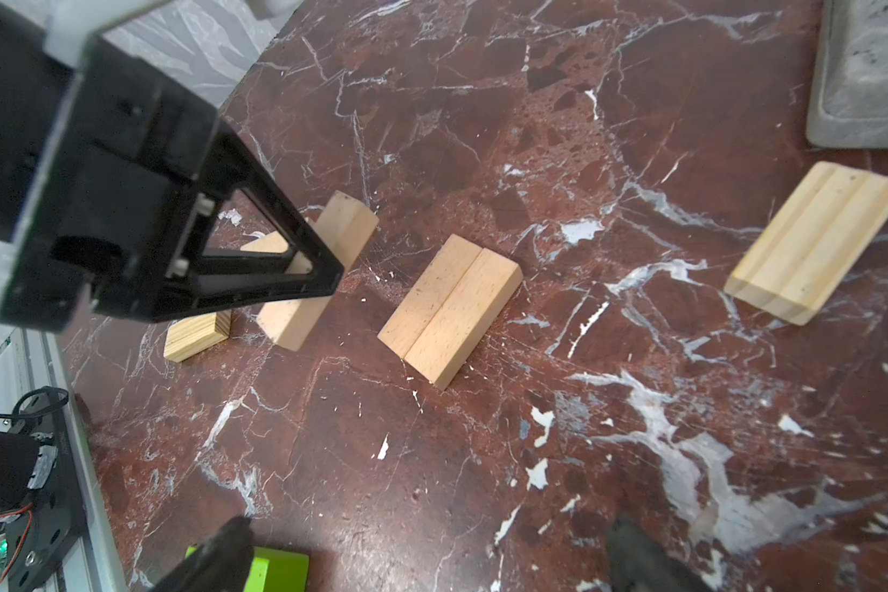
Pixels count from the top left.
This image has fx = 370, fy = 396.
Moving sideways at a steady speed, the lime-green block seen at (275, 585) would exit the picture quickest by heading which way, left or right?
left
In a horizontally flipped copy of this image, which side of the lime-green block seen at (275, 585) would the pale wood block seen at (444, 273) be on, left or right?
left
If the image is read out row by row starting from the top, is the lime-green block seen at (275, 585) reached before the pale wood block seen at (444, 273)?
no
